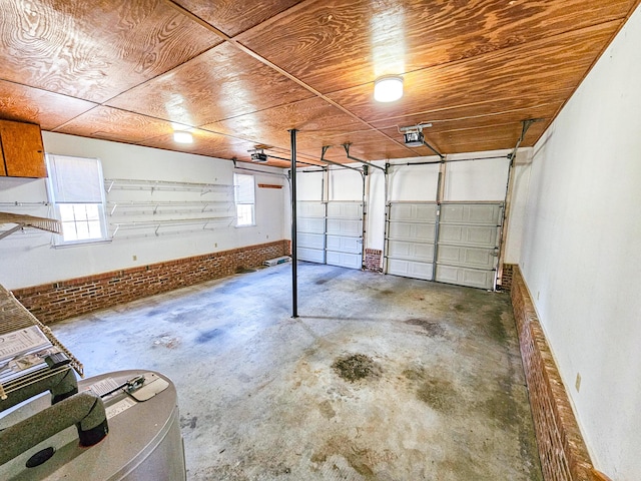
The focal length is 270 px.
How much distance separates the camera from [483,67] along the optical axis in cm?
203

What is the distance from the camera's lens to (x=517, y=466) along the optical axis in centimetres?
189

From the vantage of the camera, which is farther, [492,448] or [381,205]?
[381,205]

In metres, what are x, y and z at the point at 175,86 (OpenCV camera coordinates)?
(-1.30, -1.38, 2.39)

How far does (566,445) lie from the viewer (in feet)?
4.64

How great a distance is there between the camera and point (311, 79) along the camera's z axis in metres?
2.25

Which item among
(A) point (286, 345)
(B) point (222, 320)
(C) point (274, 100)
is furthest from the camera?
(B) point (222, 320)

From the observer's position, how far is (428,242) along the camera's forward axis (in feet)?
20.6

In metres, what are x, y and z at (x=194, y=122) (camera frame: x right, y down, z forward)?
(-1.68, -1.57, 3.55)

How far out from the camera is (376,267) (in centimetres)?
713

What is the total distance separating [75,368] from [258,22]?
1925mm

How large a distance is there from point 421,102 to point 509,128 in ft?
6.26

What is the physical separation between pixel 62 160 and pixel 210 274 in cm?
337

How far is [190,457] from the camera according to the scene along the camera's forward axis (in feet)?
6.39

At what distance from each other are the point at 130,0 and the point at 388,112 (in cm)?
248

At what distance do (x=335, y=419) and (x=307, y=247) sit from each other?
6275 mm

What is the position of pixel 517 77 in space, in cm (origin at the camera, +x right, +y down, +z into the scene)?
(162, -134, 219)

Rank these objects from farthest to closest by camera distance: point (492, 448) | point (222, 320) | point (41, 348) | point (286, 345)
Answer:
point (222, 320) → point (286, 345) → point (492, 448) → point (41, 348)

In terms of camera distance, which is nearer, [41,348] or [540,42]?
[41,348]

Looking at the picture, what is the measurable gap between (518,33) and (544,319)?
2.43m

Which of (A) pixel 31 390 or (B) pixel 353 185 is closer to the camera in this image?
(A) pixel 31 390

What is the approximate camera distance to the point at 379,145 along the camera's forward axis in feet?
16.4

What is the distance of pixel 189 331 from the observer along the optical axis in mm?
3832
